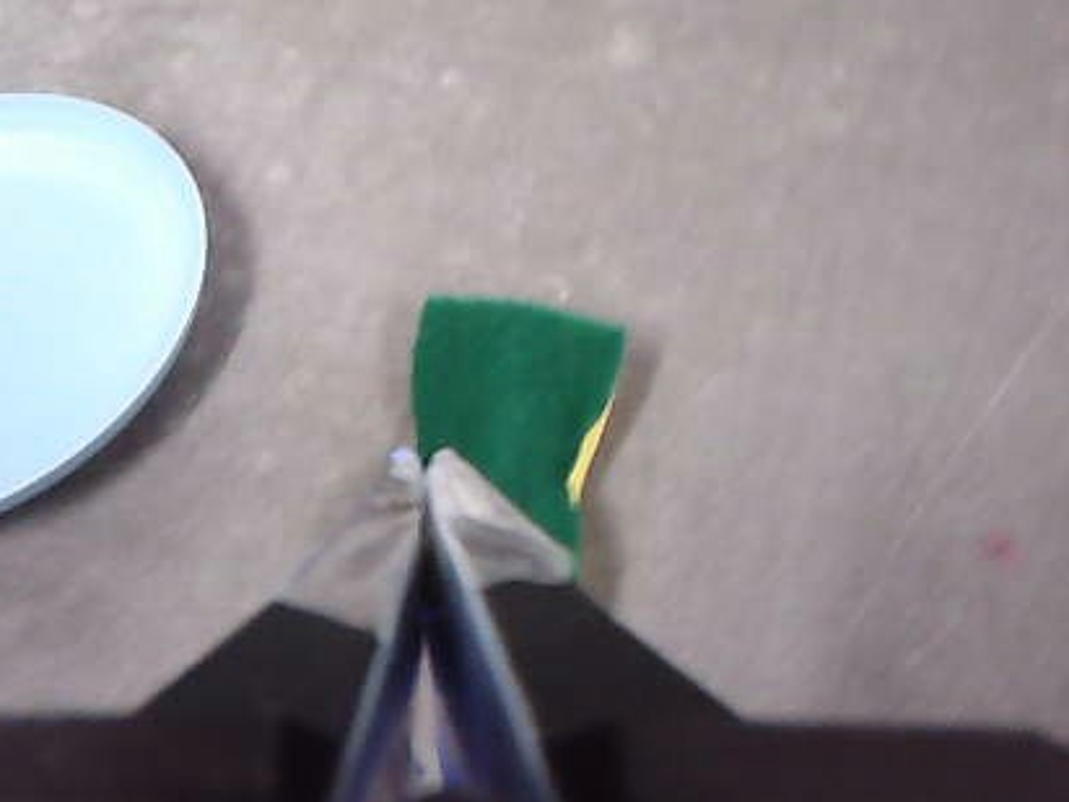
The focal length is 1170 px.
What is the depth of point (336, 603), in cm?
9.5
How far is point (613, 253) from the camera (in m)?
0.43
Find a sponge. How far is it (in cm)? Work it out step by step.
Pixel: (520, 388)
Edges: (411, 401), (601, 444)
Span in pixels = √((601 - 411)² + (444 - 401)²) = 195 px
Physical span ≈ 6.2 cm
Distance = focal length × physical span / span in pixels = 1170 × 6.2 / 195 = 37.2 cm
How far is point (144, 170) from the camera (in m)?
0.46
